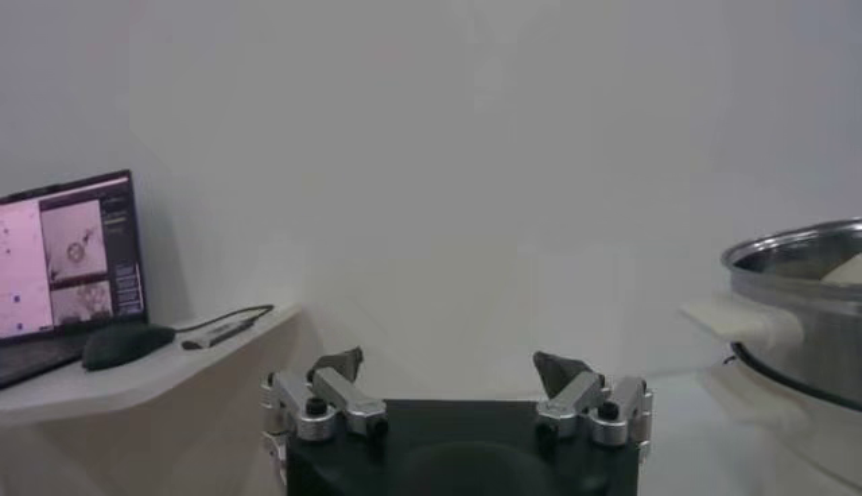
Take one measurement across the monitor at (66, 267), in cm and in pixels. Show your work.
Real size ≈ 22.7 cm
Edges: (57, 184), (74, 328)
Size in pixels = √((74 - 57)² + (328 - 184)²) = 145 px
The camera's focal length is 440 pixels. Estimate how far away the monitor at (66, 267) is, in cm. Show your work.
Distance = focal length × real size / size in pixels = 440 × 22.7 / 145 = 68.9 cm
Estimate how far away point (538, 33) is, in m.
0.636
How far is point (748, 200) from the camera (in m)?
0.616
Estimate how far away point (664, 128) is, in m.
0.623
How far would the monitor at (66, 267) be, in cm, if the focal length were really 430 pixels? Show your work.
Distance = focal length × real size / size in pixels = 430 × 22.7 / 145 = 67.3 cm
